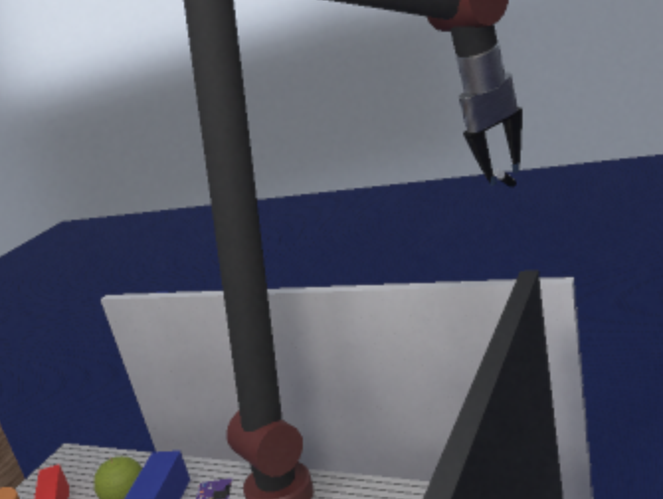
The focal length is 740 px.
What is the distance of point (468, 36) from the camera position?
1.095 metres

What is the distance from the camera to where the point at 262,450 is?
97.9cm

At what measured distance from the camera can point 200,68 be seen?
34.73 inches

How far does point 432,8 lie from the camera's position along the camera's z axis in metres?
1.044

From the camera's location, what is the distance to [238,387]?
0.991 meters

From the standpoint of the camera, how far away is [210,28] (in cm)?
86.6
